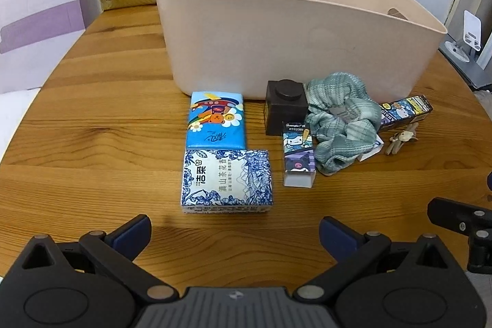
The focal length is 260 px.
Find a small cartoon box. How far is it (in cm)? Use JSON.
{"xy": [299, 155], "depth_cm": 19.0}
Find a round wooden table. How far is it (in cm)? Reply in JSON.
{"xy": [98, 138], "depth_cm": 22.3}
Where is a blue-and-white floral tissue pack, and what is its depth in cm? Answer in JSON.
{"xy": [227, 180], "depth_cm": 17.7}
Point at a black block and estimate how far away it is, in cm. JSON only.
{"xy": [285, 106], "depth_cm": 20.2}
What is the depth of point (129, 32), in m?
0.347
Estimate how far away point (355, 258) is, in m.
0.076
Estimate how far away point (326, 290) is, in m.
0.060
